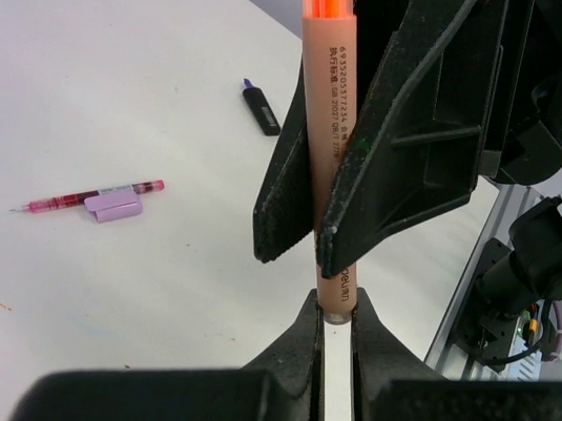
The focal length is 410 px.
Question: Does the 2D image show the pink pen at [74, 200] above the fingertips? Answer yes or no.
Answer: yes

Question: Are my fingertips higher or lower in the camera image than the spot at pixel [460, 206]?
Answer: lower

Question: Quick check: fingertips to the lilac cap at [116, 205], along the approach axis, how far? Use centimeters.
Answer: 18 centimeters

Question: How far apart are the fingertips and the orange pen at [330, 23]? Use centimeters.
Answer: 9 centimeters

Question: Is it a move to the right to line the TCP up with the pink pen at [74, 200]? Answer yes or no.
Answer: no

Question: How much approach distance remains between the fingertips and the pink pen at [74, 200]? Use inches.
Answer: 7 inches

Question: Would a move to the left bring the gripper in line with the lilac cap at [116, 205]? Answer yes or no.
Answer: yes

